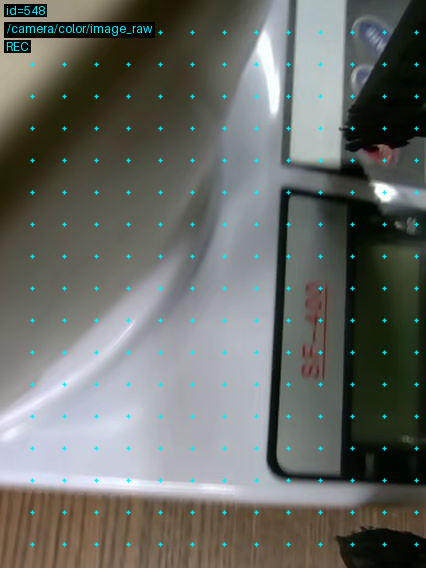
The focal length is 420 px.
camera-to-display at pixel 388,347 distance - 96 mm
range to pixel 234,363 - 91 mm
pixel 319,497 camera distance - 86 mm
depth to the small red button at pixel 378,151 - 108 mm
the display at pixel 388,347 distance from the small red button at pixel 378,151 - 50 mm
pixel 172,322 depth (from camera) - 93 mm
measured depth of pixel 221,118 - 105 mm
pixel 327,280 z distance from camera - 98 mm
